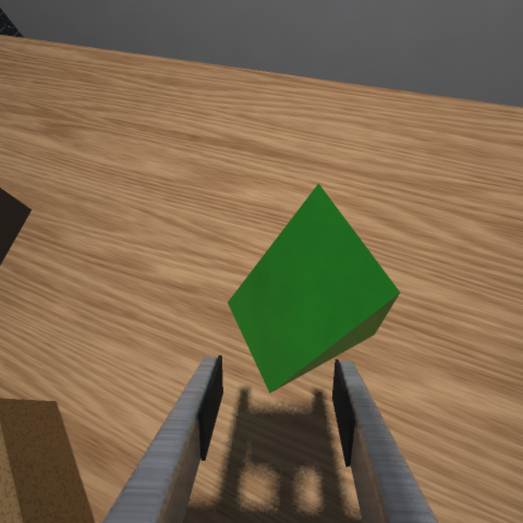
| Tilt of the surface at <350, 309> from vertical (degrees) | 43 degrees |
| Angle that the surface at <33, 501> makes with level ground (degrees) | 90 degrees |
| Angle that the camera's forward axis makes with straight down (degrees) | 27 degrees |
